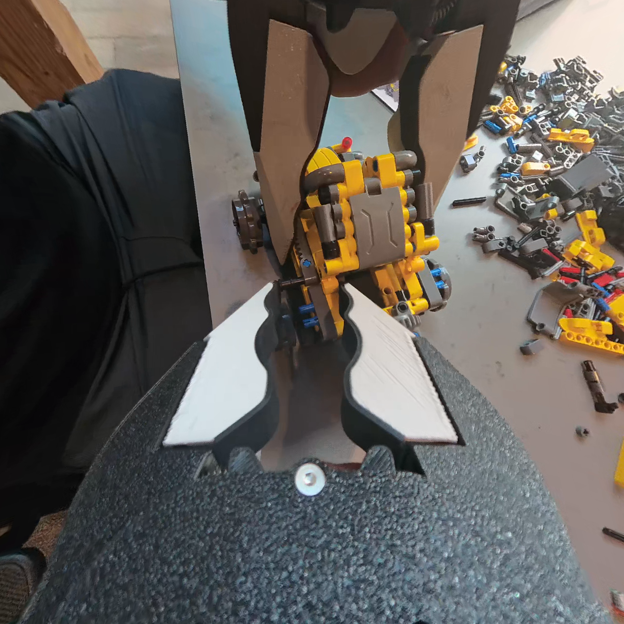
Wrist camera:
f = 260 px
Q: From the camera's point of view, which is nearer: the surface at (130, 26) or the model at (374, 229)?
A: The model at (374, 229).
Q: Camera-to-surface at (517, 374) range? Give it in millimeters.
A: 204 millimeters.
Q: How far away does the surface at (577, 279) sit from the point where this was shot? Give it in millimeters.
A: 225 millimeters.
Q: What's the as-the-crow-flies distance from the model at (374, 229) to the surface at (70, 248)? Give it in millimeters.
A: 264 millimeters.
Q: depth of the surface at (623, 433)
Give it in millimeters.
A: 202 millimeters.
